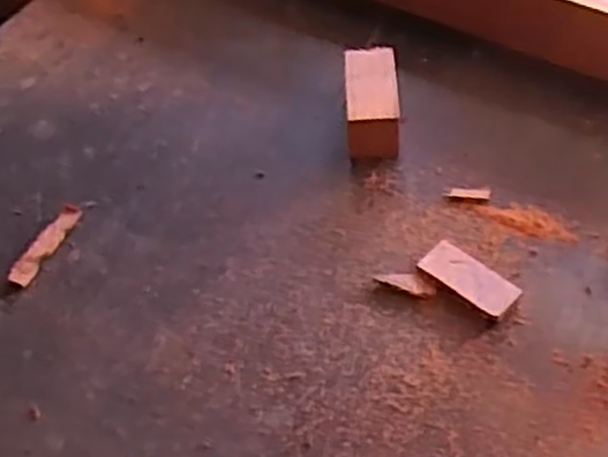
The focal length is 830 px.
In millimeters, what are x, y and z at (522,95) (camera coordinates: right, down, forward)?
(126, -77, 469)

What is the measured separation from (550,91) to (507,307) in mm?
148

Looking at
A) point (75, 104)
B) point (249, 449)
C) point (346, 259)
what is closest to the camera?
point (249, 449)

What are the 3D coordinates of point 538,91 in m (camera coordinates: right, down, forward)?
(0.136, -0.079, 0.469)

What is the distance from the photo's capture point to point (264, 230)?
433 mm

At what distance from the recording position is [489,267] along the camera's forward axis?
0.408 meters

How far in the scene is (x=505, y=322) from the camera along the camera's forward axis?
39.0 centimetres

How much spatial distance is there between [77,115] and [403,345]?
0.237 meters

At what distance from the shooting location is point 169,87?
50.1 centimetres

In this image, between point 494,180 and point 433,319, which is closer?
point 433,319

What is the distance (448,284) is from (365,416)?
75 mm

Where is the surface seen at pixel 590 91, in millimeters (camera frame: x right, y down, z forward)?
(164, -78, 463)

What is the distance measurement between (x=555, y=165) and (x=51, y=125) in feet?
0.943

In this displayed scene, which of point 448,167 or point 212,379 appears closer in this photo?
point 212,379

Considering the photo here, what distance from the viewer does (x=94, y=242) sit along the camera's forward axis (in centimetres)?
44.3

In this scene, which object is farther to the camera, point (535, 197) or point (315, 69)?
point (315, 69)

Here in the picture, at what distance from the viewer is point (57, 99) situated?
0.502 m

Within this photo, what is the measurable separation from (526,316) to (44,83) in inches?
12.50

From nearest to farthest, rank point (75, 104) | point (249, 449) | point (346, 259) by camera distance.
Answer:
point (249, 449)
point (346, 259)
point (75, 104)

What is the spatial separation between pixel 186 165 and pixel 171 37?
110mm

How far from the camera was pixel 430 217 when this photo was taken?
430mm

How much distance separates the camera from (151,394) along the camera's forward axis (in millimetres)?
388

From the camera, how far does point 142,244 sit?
0.441 meters
